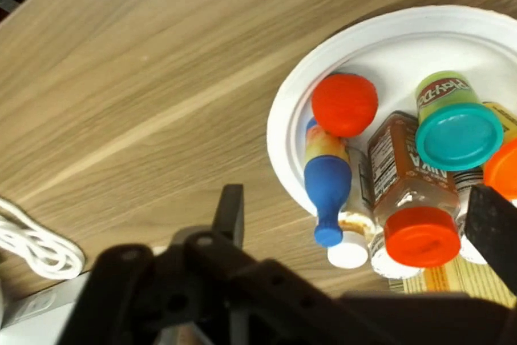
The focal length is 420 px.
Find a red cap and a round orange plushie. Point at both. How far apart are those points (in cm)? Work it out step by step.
Red cap: at (421, 237), depth ≈ 24.0 cm
Round orange plushie: at (344, 105), depth ≈ 27.0 cm
Offset in the image plane ≈ 8.7 cm
Depth offset = 27.0 - 24.0 = 3.0 cm
Straight-line distance = √(offset in the image plane² + depth offset²) = √(8.7² + 3.0²) = 9.2 cm
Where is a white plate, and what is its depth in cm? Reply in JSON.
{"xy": [482, 56], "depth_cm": 27.6}
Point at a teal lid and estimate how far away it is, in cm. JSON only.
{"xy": [459, 136], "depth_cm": 25.0}
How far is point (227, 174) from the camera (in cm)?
38.0
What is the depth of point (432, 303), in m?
0.094
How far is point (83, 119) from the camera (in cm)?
35.6
